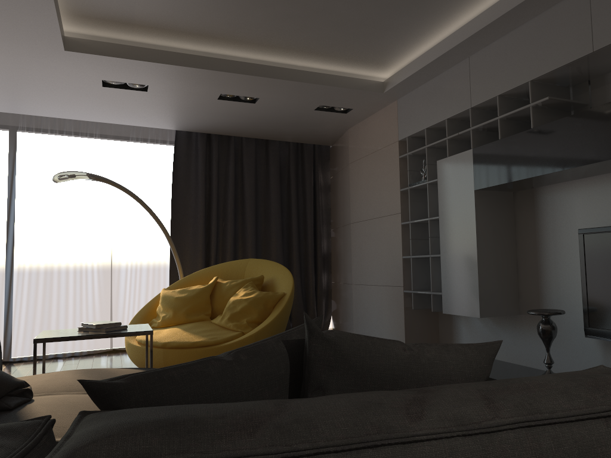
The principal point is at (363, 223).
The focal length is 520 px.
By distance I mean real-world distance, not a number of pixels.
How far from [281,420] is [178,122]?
5.41 metres

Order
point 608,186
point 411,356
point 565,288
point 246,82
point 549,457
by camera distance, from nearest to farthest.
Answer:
1. point 549,457
2. point 411,356
3. point 608,186
4. point 565,288
5. point 246,82

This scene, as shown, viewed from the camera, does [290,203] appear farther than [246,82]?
Yes

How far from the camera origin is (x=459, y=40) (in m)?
3.81

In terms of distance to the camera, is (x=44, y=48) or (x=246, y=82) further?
(x=246, y=82)

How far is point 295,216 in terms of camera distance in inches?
265

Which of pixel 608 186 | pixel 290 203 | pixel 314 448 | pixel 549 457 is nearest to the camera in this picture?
pixel 314 448

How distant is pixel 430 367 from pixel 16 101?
5221mm

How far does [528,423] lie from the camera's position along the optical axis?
0.81 m

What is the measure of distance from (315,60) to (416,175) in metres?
1.37

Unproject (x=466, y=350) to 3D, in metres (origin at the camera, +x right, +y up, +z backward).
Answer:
(0.23, -0.28, -1.16)

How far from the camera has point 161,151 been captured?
6.35 m

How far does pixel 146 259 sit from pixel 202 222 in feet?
2.60

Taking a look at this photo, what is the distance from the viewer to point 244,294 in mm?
4394

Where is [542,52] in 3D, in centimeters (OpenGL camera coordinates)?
(115, 110, -337)

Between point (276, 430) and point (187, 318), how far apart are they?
13.0 ft

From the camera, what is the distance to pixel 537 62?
340 cm

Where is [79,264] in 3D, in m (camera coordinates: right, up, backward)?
(-3.13, -0.45, -5.79)

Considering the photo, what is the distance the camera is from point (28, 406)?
1.82m

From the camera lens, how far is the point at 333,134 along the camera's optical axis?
6352mm

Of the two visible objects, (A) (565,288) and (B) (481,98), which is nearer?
(A) (565,288)

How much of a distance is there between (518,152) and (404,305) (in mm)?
1970

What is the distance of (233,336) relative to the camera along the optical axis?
4.03 meters
